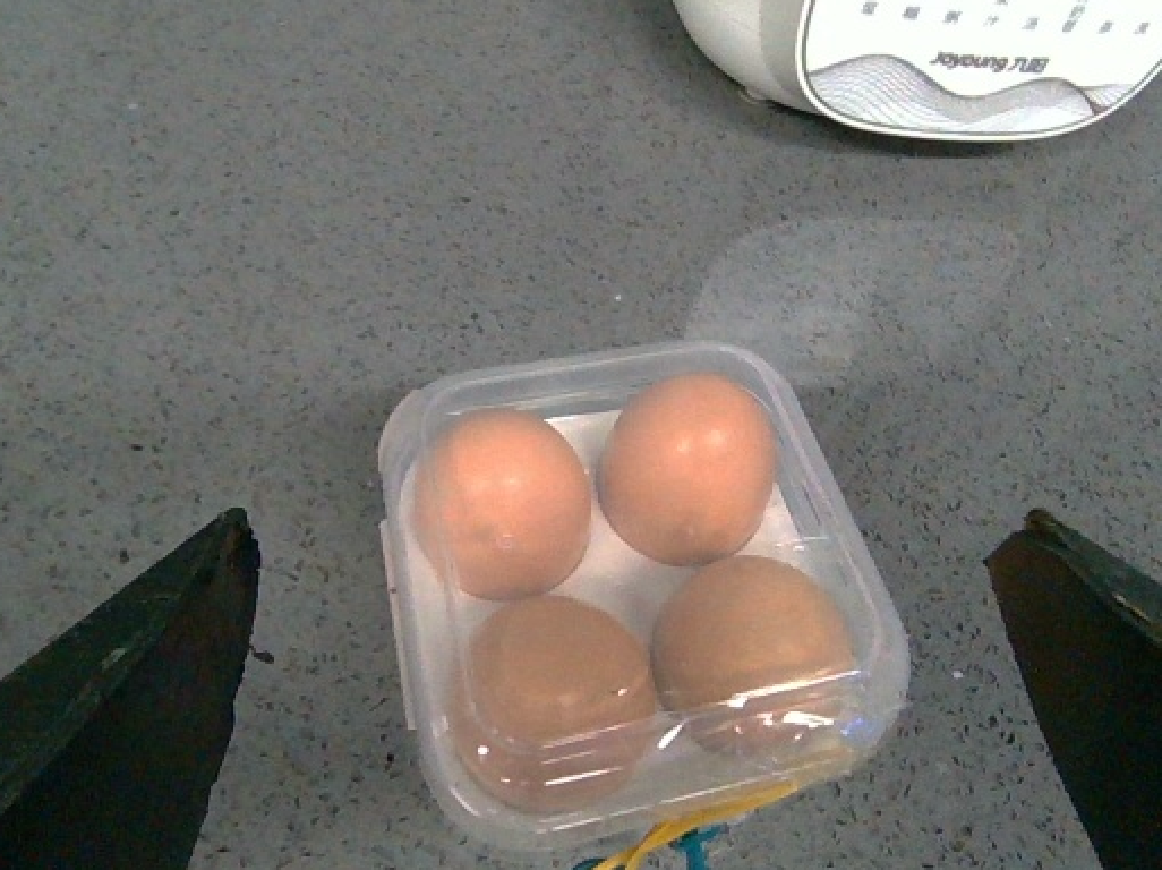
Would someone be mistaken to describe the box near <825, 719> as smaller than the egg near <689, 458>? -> yes
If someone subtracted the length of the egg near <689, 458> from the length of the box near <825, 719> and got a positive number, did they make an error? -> no
